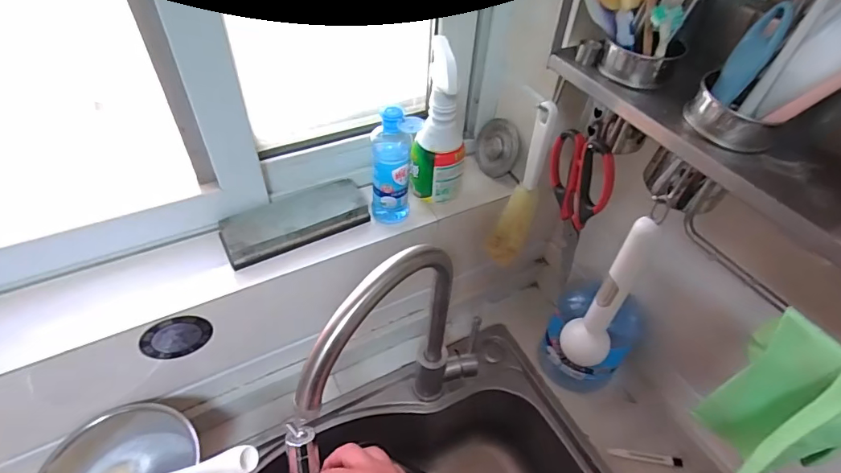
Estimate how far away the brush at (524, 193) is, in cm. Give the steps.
Opposite edges: (556, 105), (498, 264)
Physical span across the line of sight ≈ 22.6 cm
Span in pixels = √((556 − 498)² + (264 − 105)²) = 169 px
Focal length ≈ 460 px
Distance = focal length × physical span / span in pixels = 460 × 22.6 / 169 = 61.5 cm
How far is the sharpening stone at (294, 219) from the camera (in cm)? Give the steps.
Opposite edges: (223, 247), (364, 195)
Physical span across the line of sight ≈ 19.4 cm
Span in pixels = √((364 − 223)² + (247 − 195)²) = 150 px
Distance = focal length × physical span / span in pixels = 460 × 19.4 / 150 = 59.5 cm
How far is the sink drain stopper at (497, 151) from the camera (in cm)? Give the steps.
Opposite edges: (497, 117), (497, 178)
Physical span across the line of sight ≈ 9.1 cm
Span in pixels = 178 − 117 = 61 px
Distance = focal length × physical span / span in pixels = 460 × 9.1 / 61 = 68.6 cm
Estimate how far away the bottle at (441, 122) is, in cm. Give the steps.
Opposite edges: (438, 35), (438, 202)
Physical span across the line of sight ≈ 21.2 cm
Span in pixels = 202 − 35 = 167 px
Distance = focal length × physical span / span in pixels = 460 × 21.2 / 167 = 58.4 cm
